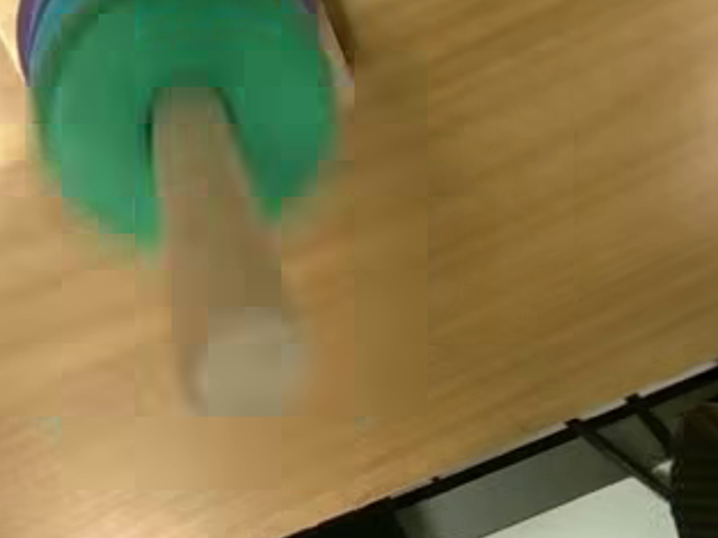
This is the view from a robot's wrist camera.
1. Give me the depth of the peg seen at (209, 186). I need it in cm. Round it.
approximately 13 centimeters
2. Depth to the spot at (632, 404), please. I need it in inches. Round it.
approximately 16 inches
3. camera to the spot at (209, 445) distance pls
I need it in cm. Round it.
approximately 33 centimeters
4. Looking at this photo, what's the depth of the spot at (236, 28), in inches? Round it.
approximately 6 inches
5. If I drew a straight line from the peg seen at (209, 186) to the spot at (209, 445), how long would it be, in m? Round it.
approximately 0.22 meters
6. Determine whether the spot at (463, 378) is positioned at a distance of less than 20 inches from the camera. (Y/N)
Y
